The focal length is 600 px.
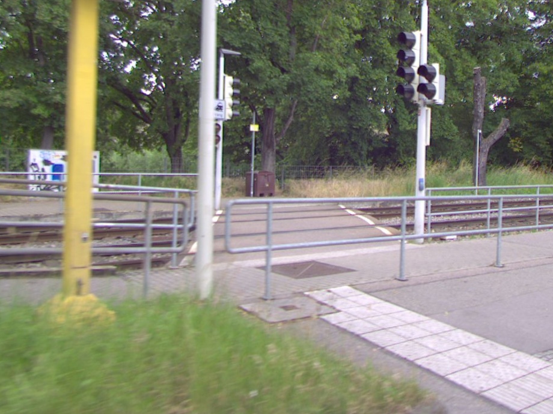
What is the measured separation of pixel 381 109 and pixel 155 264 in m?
19.6

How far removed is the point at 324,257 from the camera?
8224mm

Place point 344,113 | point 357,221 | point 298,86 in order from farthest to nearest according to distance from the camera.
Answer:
1. point 344,113
2. point 298,86
3. point 357,221

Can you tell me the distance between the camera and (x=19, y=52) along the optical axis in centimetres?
1947

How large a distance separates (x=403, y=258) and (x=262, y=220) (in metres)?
5.64

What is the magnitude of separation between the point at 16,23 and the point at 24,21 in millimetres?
445

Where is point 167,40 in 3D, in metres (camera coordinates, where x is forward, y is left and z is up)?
(19.60, 3.54, 5.26)

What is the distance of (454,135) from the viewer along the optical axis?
3014cm

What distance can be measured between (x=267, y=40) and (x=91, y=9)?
16011 millimetres

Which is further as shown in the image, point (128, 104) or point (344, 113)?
point (128, 104)

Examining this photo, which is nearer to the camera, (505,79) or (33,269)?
(33,269)

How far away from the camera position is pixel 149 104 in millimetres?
31133

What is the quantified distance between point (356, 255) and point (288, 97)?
14.5m

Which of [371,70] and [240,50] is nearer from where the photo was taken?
[240,50]

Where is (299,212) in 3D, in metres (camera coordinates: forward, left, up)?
(15.51, -0.61, -0.12)

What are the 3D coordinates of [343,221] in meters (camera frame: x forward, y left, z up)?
(13.18, -1.50, -0.30)

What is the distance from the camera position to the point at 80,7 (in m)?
3.93

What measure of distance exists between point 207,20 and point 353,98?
81.7ft

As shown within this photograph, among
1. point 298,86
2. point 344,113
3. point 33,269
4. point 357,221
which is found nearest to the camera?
point 33,269

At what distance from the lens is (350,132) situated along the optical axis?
29252 mm

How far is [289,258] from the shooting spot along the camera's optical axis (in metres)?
8.08

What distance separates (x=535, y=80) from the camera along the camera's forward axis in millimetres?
29839

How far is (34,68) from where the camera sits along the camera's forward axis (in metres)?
18.9
